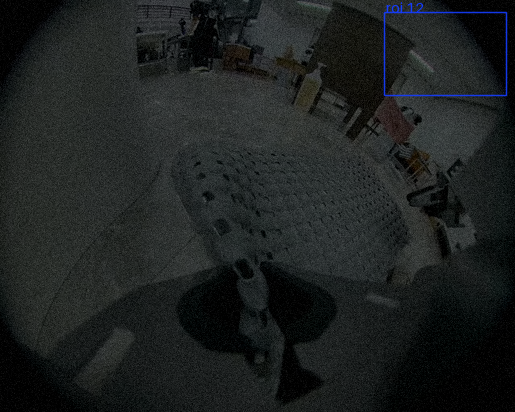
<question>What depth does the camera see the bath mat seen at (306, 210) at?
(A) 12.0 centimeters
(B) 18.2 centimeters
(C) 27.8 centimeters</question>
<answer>(B) 18.2 centimeters</answer>
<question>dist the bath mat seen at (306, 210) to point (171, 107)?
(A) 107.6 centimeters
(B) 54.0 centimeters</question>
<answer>(B) 54.0 centimeters</answer>
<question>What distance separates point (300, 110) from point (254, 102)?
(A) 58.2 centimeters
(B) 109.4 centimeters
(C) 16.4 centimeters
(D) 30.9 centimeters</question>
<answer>(D) 30.9 centimeters</answer>
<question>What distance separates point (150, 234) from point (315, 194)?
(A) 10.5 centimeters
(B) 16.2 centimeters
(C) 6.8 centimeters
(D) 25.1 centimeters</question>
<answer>(D) 25.1 centimeters</answer>
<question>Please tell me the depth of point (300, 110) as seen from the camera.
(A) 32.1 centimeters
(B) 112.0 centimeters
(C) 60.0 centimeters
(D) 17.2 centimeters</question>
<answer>(C) 60.0 centimeters</answer>
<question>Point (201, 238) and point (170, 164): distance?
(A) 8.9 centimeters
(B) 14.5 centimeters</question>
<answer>(B) 14.5 centimeters</answer>
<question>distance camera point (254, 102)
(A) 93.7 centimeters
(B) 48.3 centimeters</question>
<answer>(B) 48.3 centimeters</answer>
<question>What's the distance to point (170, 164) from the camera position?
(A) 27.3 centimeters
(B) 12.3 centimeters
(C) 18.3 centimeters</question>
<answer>(C) 18.3 centimeters</answer>
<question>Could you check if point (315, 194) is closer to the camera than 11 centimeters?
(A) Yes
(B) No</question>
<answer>(B) No</answer>
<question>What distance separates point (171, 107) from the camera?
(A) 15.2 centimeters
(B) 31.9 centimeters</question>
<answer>(B) 31.9 centimeters</answer>
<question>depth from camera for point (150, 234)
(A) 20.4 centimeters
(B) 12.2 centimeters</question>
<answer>(B) 12.2 centimeters</answer>
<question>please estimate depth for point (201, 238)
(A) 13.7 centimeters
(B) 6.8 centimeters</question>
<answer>(A) 13.7 centimeters</answer>
